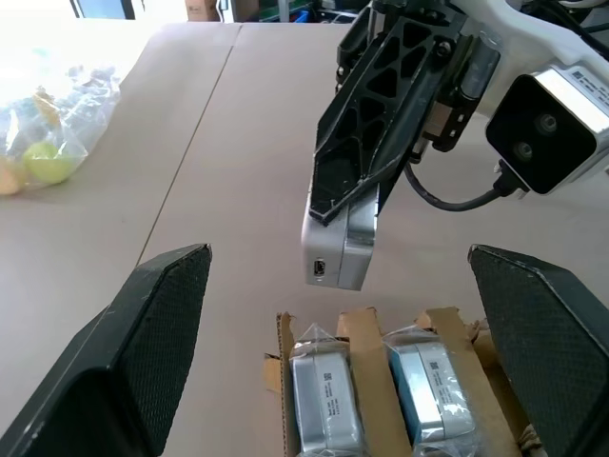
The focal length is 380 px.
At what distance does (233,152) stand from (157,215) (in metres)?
0.09

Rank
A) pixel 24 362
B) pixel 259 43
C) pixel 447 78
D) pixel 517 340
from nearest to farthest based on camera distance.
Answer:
1. pixel 517 340
2. pixel 447 78
3. pixel 24 362
4. pixel 259 43

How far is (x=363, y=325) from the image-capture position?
18.8 cm

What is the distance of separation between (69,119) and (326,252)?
284 millimetres

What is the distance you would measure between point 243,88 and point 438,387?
0.38m

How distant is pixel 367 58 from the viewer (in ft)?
0.41

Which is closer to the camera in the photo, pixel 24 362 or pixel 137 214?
pixel 24 362

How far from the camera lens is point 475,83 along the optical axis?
13.2 cm

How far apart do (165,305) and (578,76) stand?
15.0 cm

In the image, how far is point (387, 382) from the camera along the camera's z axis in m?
0.17

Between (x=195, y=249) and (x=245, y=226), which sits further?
(x=245, y=226)

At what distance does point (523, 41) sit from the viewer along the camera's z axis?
0.13 metres

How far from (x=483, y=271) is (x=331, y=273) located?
0.150ft

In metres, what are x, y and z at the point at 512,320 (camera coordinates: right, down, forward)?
(0.046, 0.020, 0.082)

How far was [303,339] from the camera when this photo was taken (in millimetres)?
187

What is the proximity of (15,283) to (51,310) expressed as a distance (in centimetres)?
3.9

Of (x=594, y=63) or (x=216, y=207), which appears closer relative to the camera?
(x=594, y=63)

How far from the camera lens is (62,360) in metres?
0.06

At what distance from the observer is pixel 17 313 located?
9.01 inches

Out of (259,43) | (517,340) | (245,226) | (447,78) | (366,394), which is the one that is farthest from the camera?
(259,43)

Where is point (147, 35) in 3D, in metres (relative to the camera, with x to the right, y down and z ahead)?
(-0.201, -0.250, 0.479)

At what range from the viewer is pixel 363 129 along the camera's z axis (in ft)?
0.39

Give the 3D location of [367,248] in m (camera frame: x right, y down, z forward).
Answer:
(0.019, 0.006, 0.113)
